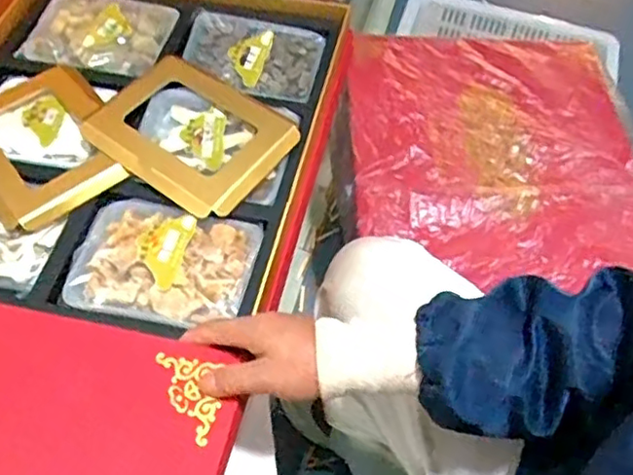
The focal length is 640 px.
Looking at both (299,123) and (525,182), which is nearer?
(299,123)

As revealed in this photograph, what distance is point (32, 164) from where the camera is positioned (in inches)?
26.36

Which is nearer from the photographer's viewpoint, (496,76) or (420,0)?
(496,76)

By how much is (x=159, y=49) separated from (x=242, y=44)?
0.10 m

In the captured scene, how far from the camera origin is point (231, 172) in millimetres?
663

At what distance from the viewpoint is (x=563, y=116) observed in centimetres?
96.0

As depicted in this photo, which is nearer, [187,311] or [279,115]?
[187,311]

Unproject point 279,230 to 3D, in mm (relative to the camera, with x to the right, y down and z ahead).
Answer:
(-36, -7, 604)

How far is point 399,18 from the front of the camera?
1.30 meters

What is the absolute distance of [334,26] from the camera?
0.79 meters

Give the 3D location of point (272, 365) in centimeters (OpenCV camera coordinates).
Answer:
(-3.0, 8.6, 42.7)

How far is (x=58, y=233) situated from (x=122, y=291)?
10.8cm

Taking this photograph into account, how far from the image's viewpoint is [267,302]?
0.59 metres

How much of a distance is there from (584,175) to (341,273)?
48.9 cm

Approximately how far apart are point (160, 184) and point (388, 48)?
533mm

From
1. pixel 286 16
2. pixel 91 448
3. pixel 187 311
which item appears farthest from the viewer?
pixel 286 16

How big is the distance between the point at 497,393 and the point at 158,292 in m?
0.32

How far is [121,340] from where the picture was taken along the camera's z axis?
0.48 m

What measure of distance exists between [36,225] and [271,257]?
24.0 centimetres

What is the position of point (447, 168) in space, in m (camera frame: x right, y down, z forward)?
(0.183, -0.096, 0.890)

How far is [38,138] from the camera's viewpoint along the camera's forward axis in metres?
0.69

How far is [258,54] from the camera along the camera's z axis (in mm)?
777

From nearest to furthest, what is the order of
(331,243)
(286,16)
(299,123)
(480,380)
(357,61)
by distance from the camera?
(480,380) → (299,123) → (286,16) → (357,61) → (331,243)
